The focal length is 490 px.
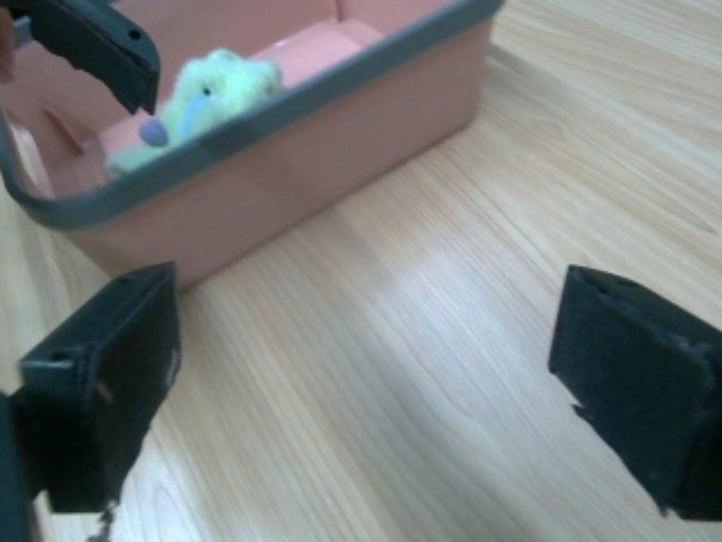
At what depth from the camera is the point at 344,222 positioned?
11.04 inches

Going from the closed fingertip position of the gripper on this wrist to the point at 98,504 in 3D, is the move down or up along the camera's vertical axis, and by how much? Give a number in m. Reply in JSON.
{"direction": "down", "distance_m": 0.026}

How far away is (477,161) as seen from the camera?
11.69 inches

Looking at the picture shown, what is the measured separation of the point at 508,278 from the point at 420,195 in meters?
0.071

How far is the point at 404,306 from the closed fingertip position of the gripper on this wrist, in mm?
136

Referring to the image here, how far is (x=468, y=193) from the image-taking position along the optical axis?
0.932 ft

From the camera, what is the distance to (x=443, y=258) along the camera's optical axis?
260mm

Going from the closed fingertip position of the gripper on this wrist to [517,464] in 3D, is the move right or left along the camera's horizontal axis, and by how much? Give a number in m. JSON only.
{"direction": "right", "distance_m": 0.063}

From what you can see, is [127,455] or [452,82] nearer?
[127,455]

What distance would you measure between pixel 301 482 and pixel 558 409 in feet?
0.364

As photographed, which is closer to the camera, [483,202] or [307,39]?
[483,202]

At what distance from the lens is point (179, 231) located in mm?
228

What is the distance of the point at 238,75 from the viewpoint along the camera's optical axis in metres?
0.283

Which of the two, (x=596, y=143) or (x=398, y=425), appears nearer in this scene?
(x=398, y=425)

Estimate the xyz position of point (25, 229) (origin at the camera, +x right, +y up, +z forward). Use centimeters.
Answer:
(-22.1, 2.8, 30.5)

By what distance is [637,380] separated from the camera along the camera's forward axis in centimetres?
7.8

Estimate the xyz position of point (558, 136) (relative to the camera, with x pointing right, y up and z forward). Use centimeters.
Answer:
(11.7, 8.0, 30.2)

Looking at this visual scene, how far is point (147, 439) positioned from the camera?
21.9 centimetres

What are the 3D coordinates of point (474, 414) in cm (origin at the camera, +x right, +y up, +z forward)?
(4.8, -6.1, 21.2)

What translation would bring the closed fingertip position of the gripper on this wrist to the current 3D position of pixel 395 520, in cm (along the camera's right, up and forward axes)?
(1.5, -9.0, 7.9)

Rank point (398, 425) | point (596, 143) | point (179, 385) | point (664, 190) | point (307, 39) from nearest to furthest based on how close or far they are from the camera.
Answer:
1. point (398, 425)
2. point (179, 385)
3. point (664, 190)
4. point (596, 143)
5. point (307, 39)

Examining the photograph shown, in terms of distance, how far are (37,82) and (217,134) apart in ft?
0.631

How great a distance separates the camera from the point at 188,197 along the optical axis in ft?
0.708

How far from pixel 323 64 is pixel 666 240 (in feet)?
0.829

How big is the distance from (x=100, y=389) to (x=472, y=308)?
0.652ft

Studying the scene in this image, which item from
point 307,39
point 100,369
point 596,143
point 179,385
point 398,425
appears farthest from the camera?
point 307,39

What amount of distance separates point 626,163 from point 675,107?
58 mm
